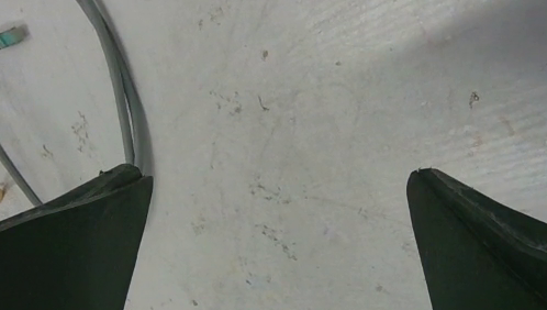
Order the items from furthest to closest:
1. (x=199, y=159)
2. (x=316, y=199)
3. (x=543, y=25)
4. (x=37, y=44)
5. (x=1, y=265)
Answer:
1. (x=37, y=44)
2. (x=199, y=159)
3. (x=316, y=199)
4. (x=543, y=25)
5. (x=1, y=265)

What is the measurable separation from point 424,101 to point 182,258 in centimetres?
23.2

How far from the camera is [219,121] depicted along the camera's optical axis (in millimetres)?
287

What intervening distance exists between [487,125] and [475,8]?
0.049 meters

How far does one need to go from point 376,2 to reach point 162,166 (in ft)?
0.646

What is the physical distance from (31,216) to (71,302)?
0.019m

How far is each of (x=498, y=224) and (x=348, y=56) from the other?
0.140m

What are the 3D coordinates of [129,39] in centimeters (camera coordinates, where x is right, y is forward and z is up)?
(-9.3, 30.4, 7.5)

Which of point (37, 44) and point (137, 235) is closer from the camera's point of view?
point (137, 235)

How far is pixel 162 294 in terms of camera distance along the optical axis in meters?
0.405

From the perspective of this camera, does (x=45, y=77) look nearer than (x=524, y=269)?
No

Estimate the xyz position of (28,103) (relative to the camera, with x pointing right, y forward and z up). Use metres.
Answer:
(-0.212, 0.414, 0.045)

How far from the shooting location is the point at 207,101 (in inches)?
11.25

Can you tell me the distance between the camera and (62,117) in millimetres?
389

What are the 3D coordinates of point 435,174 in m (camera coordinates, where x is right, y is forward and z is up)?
(0.045, 0.131, -0.005)

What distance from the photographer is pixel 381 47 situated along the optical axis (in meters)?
0.209

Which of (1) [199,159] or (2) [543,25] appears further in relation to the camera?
(1) [199,159]

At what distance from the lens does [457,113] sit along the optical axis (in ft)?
0.661

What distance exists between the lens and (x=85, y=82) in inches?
13.86

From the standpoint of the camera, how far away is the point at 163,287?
1.310 feet

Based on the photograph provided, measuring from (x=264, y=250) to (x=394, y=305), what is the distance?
87mm

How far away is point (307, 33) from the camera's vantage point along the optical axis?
22.8 centimetres

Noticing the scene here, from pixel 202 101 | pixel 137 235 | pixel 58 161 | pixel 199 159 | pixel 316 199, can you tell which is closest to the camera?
pixel 137 235
